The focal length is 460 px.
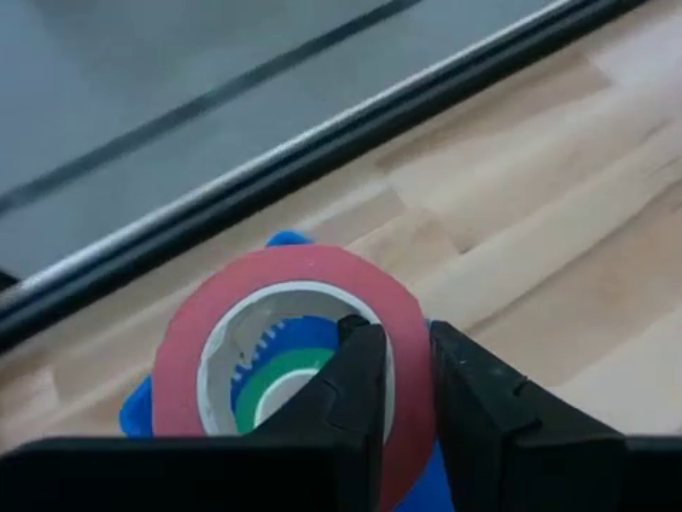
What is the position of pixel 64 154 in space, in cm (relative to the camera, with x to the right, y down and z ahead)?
(-82.5, -30.4, 141.2)

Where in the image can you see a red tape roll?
(287, 354)

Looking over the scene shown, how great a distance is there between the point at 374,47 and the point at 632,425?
55.05 inches

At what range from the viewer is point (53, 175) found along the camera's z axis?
1379 mm

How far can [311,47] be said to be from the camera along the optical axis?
1471 mm

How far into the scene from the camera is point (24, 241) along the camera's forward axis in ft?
4.152

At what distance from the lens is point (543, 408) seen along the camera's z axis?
0.210 ft

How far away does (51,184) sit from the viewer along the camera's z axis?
1.354 metres

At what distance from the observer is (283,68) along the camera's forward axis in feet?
4.713

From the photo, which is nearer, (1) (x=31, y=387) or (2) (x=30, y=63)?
(1) (x=31, y=387)

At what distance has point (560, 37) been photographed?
337 millimetres

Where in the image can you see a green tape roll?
(279, 393)

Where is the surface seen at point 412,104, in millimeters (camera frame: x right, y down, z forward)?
(50, -105, 319)

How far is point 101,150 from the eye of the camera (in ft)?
4.593

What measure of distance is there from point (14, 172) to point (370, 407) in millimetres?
1672

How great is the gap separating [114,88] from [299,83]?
24.82 inches

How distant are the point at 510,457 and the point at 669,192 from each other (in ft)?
0.938

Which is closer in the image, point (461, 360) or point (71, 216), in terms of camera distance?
point (461, 360)

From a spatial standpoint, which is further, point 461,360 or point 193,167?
point 193,167
